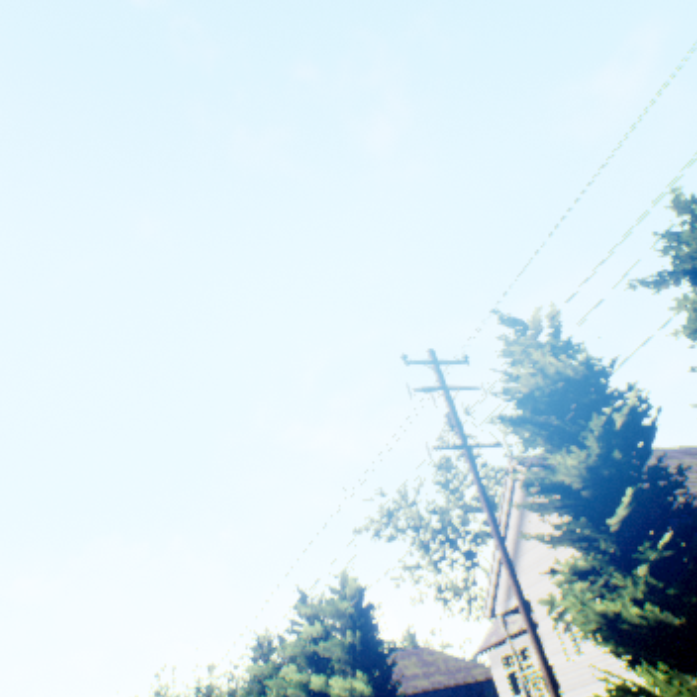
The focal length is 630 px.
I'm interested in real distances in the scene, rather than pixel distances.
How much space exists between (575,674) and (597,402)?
491 inches

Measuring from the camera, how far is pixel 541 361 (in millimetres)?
15857

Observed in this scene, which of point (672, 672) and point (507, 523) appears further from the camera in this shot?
point (507, 523)

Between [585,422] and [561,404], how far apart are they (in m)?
0.70

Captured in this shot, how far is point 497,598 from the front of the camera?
2727 centimetres

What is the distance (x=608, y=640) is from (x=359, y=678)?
1627 cm

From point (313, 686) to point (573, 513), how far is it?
21514 mm

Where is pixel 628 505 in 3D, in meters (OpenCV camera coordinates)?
(5.92, 3.31, 14.09)

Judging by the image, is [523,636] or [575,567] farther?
[523,636]

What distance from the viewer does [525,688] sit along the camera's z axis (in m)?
25.8

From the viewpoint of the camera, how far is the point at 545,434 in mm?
16412

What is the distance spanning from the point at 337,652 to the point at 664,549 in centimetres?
1863

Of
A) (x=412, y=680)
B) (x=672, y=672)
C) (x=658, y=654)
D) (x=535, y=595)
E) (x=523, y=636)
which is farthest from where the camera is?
(x=412, y=680)

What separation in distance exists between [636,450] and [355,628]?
695 inches

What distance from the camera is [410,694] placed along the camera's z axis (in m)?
58.9

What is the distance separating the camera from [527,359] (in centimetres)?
1756

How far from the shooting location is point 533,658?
3301 cm

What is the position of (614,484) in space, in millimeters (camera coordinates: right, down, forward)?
(5904, 2987, 14742)

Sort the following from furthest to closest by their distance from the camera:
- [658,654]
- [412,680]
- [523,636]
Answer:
1. [412,680]
2. [523,636]
3. [658,654]

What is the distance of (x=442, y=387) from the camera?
56.9ft

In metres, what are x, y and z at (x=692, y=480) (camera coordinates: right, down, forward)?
(12.00, 4.56, 23.35)

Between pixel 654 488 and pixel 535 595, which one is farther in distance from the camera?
pixel 535 595

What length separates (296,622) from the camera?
34.5 metres
